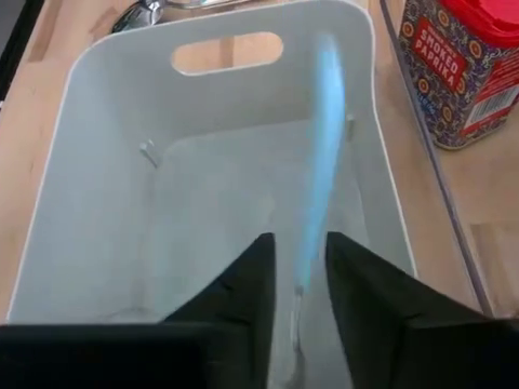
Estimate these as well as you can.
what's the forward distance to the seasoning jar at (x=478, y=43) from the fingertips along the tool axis roughly 6.7 centimeters
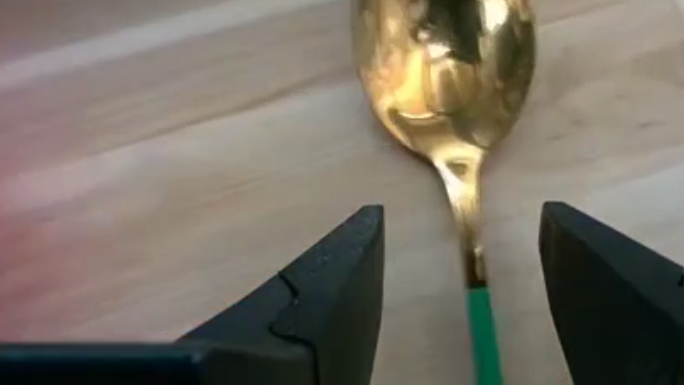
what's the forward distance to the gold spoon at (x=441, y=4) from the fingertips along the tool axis roughly 2.1 centimeters
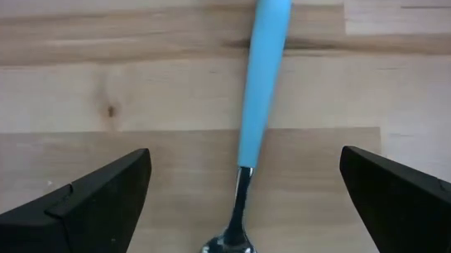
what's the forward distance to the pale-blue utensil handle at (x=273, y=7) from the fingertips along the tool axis roughly 3.2 centimeters
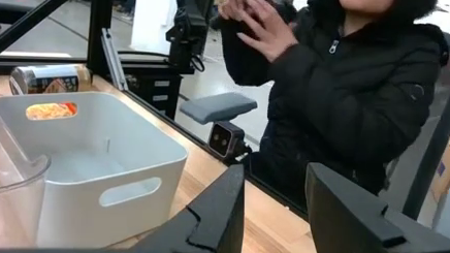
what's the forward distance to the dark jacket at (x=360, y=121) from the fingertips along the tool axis roughly 38.3 centimeters
